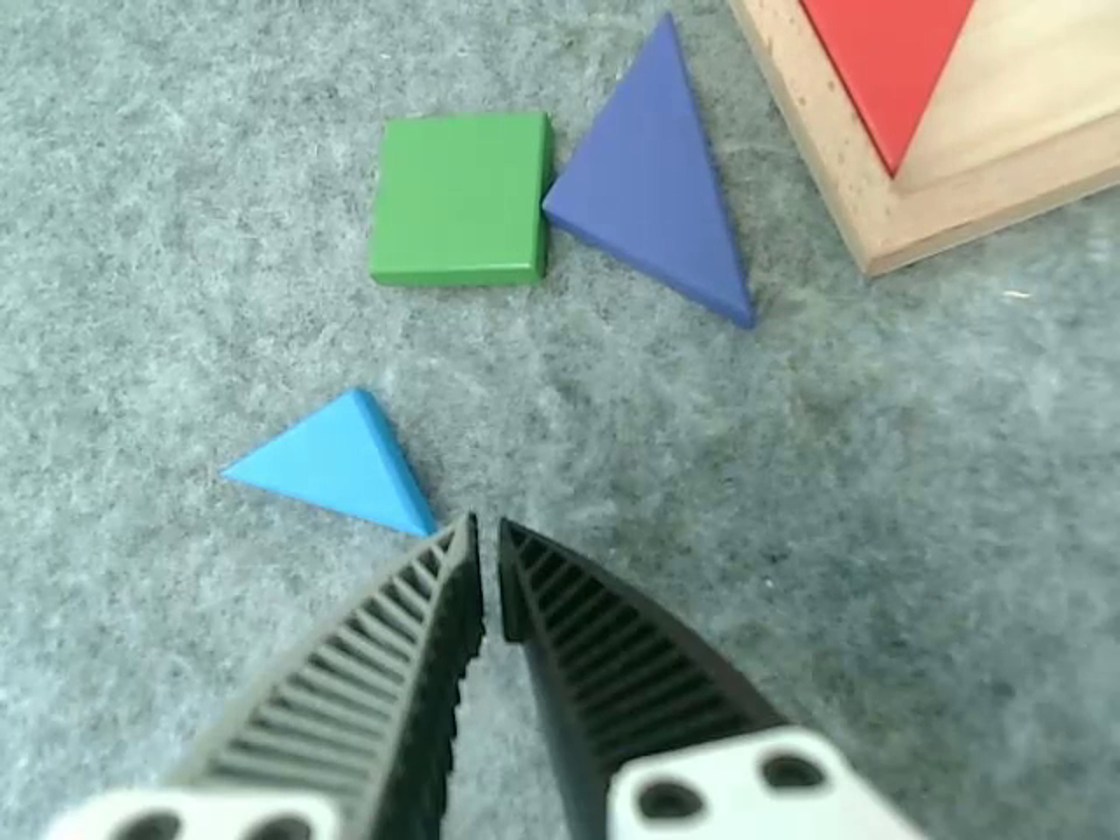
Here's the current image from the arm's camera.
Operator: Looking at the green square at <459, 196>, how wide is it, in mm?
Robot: Approximately 37 millimetres
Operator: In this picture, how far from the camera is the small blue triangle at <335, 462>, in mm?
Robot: Approximately 166 millimetres
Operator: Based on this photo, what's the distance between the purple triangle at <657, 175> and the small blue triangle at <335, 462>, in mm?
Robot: Approximately 90 millimetres
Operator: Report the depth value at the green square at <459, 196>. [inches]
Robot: Approximately 6.7 inches
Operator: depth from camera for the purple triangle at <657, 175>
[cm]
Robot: Approximately 16.5 centimetres
